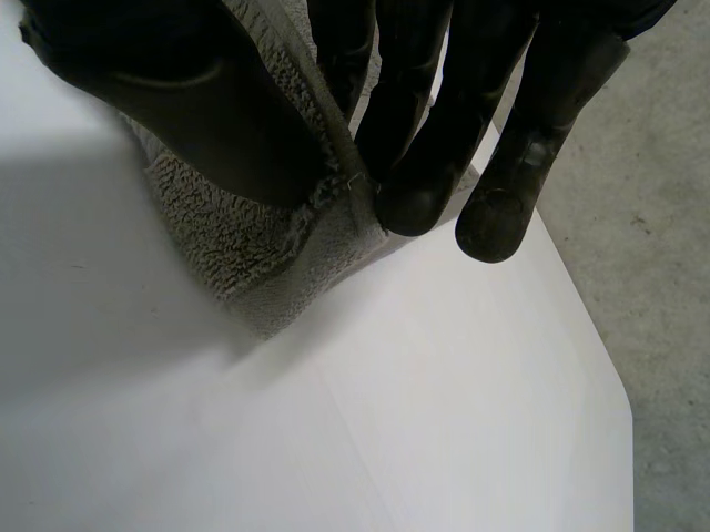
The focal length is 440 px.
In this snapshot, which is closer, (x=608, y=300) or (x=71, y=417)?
(x=71, y=417)

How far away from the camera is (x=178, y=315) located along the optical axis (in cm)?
13.8

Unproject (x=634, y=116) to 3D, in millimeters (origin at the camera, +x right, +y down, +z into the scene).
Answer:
(355, -183, 544)

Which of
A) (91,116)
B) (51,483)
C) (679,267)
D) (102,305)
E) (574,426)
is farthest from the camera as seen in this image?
(679,267)

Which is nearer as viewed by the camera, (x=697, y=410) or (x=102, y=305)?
(x=102, y=305)

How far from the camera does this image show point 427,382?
0.767ft

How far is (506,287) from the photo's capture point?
1.287ft

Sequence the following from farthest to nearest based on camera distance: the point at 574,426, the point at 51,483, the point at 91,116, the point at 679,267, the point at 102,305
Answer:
1. the point at 679,267
2. the point at 574,426
3. the point at 91,116
4. the point at 102,305
5. the point at 51,483

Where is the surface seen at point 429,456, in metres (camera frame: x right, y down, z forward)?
(0.038, 0.093, 0.209)

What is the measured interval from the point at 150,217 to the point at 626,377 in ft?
2.24

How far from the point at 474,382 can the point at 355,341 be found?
111 mm

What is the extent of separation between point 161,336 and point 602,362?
1.972ft

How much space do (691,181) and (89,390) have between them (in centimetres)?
65.2

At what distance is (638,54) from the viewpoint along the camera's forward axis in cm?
52.6

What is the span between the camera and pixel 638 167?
55.3 cm

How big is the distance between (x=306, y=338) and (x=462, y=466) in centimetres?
11.7

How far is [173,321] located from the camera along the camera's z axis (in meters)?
0.14

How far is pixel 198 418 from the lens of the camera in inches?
5.11

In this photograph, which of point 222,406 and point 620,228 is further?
point 620,228

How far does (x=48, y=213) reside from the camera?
12.1 cm

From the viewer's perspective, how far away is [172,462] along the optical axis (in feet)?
0.39

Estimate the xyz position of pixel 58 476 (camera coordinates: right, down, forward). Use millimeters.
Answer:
(-68, 49, 100)

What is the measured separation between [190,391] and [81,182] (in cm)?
7.2
